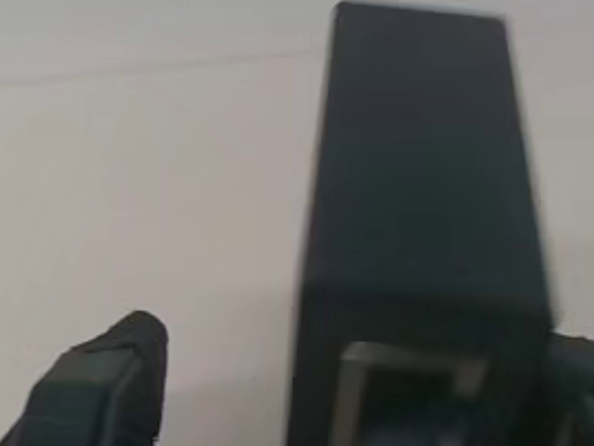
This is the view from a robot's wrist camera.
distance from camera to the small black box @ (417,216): 0.080m
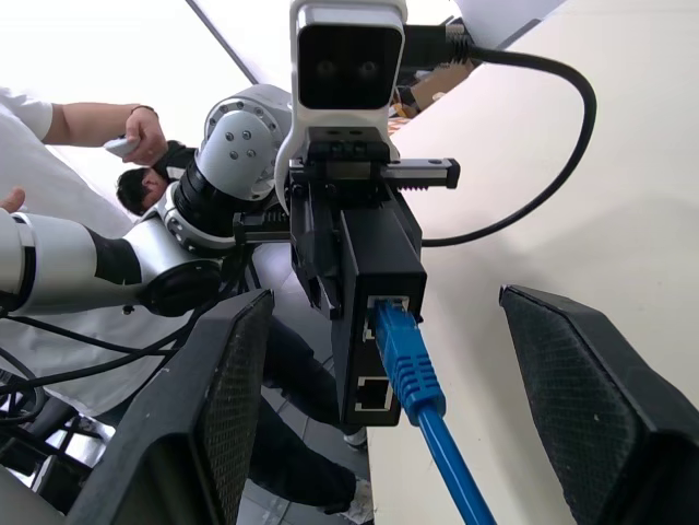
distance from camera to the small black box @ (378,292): 0.130m
